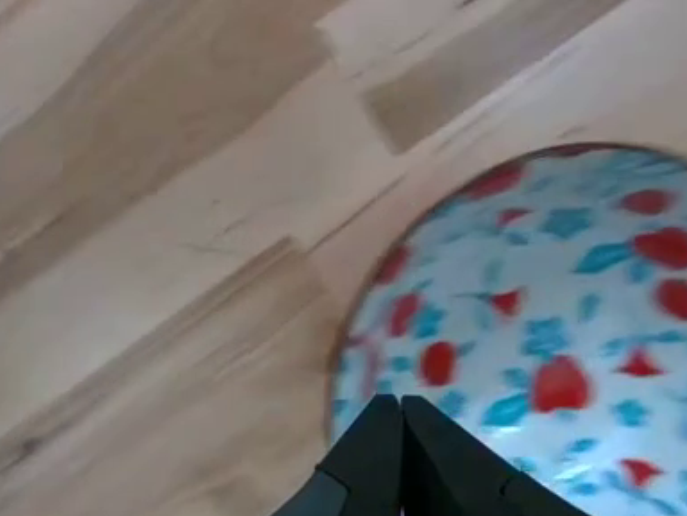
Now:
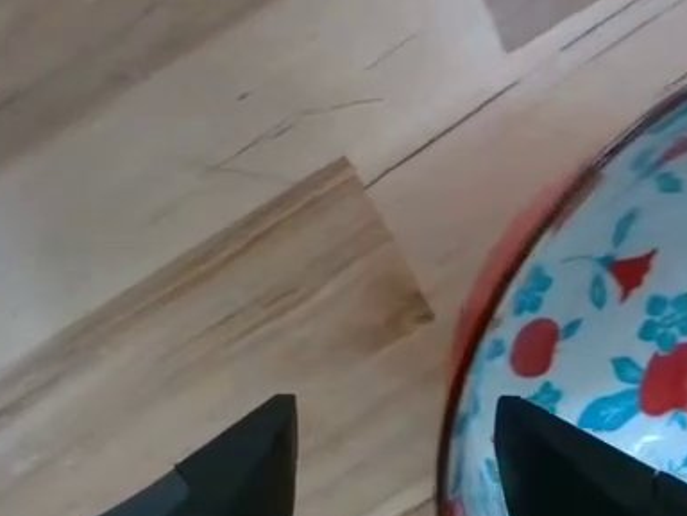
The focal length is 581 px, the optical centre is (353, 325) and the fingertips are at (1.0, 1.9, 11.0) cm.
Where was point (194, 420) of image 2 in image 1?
[195, 427]
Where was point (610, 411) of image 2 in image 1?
[507, 410]
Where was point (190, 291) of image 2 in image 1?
[187, 334]
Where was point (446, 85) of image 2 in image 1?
[356, 180]
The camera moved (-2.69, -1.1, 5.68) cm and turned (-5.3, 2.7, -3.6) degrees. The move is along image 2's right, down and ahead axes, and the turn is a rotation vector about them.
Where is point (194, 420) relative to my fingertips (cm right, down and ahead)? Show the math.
Match in image 1: (195, 427)
Lens distortion: small
Without the rotation = (195, 427) rotated by (5.3, -2.7, 3.6) degrees = (163, 362)
Shift in y = 362 - 420 = -58 px
Pixels from centre = 362 - 325 = 37 px
Depth = (focal length × move down - pixels from centre × move ahead) / shift = (581 × (-1.1) - 37 × 5.68) / (-58) = (-639.1 - 210.16) / (-58) = -849.26 / (-58) = 14.6 cm
Right of the camera = (x - centre x) × depth / focal length = (194 - 353) × 14.6 / 581 = -4.0 cm
Down from the camera = (y - centre y) × depth / focal length = (420 - 325) × 14.6 / 581 = 2.4 cm
From the fingertips = (right, down, depth) - fingertips = (-4.0, 2.4, 14.6) - (1.0, 1.9, 11.0) = (-5.0, 0.5, 3.6) cm
Between the fingers? no
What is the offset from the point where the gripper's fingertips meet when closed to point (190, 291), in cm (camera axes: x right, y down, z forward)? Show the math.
Match in image 1: (187, 334)
Lens distortion: small
Without the rotation = (187, 334) rotated by (5.3, -2.7, 3.6) degrees = (158, 268)
Shift in x = 158 - 190 = -32 px
Pixels from centre = 158 - 353 = -195 px
Depth = (focal length × move right - pixels from centre × move ahead) / shift = (581 × (-2.69) - (-195) × 5.68) / (-32) = (-1562.89 - (-1107.6)) / (-32) = -455.29 / (-32) = 14.2 cm
Right of the camera = (x - centre x) × depth / focal length = (190 - 353) × 14.2 / 581 = -4.0 cm
Down from the camera = (y - centre y) × depth / focal length = (291 - 325) × 14.2 / 581 = -0.8 cm
From the fingertips = (right, down, depth) - fingertips = (-4.0, -0.8, 14.2) - (1.0, 1.9, 11.0) = (-5.0, -2.7, 3.2) cm
Between the fingers? no
